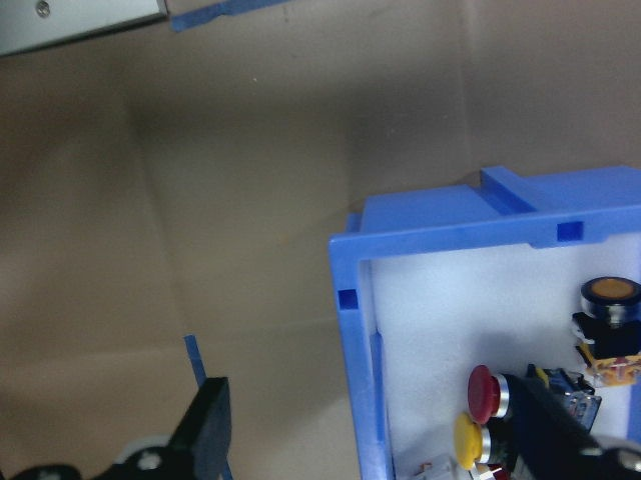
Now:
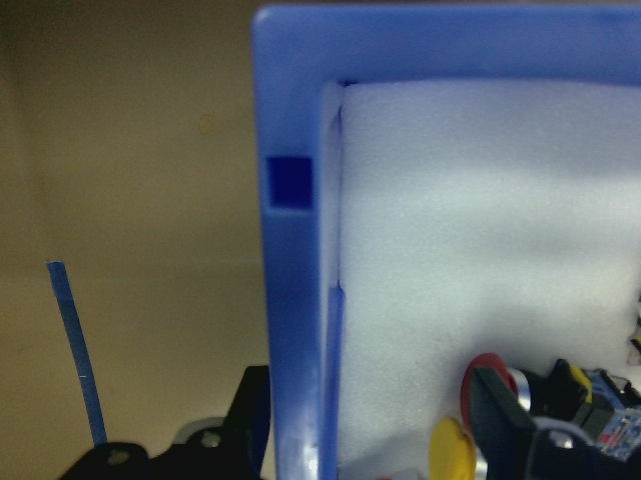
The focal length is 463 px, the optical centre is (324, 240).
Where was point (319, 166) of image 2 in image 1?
[359, 290]
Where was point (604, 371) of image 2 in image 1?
[563, 369]
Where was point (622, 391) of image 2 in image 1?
[576, 381]
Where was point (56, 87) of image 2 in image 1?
[187, 227]
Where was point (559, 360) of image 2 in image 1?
[529, 365]
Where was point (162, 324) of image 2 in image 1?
[262, 369]
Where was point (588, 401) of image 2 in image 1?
[546, 389]
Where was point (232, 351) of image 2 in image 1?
[310, 383]
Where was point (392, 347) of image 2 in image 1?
[417, 368]
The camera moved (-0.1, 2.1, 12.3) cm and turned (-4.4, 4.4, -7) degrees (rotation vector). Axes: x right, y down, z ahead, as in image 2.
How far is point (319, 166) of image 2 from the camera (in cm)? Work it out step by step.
Match in image 1: (359, 290)
Lens distortion: small
With the camera's turn undone = (359, 290) rotated by (4.4, -4.4, 7) degrees = (319, 256)
Parallax in y = 256 − 166 = 90 px
Pixels from centre = 256 − 240 = 16 px
Depth = (focal length × move down − pixels from centre × move ahead) ÷ parallax = (463 × 2.1 − 16 × 12.3) ÷ 90 = (972.3 − 196.8) ÷ 90 = 775.5 ÷ 90 = 8.6 cm
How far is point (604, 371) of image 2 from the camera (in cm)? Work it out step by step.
Match in image 1: (563, 369)
Lens distortion: small
With the camera's turn undone = (563, 369) rotated by (4.4, -4.4, 7) degrees = (501, 352)
Parallax in x = 501 − 604 = -103 px
Pixels from centre = 501 − 324 = 177 px
Depth = (focal length × move right − pixels from centre × move ahead) ÷ parallax = (463 × (-0.1) − 177 × 12.3) ÷ (-103) = (-46.3 − 2177.1) ÷ (-103) = -2223.4 ÷ (-103) = 21.6 cm
